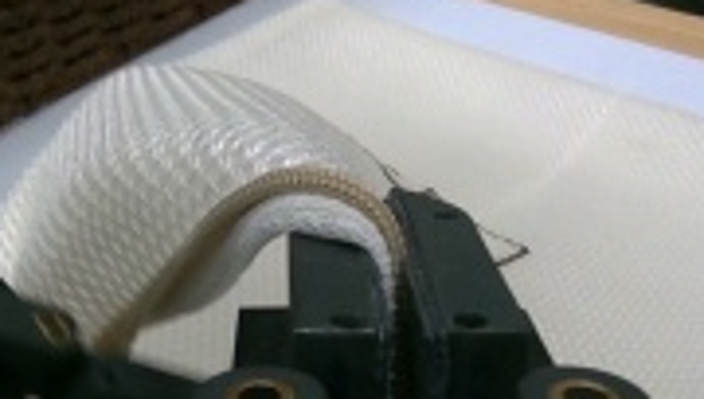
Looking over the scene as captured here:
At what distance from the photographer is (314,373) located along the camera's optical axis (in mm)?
98

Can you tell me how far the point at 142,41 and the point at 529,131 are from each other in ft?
0.58

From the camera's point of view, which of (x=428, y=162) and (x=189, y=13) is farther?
(x=189, y=13)

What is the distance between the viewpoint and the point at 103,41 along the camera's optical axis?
0.36 meters

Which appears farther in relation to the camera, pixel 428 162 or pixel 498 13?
pixel 498 13

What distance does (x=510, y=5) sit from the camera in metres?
0.44

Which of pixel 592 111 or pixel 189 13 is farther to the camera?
pixel 189 13

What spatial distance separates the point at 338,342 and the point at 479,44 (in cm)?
31.4

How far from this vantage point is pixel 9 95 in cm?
33.0

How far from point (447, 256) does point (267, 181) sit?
0.114 feet

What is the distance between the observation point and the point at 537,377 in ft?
0.29

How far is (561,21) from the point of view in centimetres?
43.4

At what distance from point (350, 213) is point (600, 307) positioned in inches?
6.08

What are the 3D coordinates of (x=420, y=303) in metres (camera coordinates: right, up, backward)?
(0.008, -0.013, -0.104)

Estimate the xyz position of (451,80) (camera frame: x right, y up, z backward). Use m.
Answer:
(0.042, 0.051, -0.365)

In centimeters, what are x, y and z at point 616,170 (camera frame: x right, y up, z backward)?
(9.5, 1.1, -31.3)

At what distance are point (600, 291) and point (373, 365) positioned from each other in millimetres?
178

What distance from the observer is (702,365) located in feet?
0.78

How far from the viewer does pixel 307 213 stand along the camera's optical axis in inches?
4.99

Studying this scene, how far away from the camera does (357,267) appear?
0.12 meters

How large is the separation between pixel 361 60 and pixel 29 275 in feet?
0.80
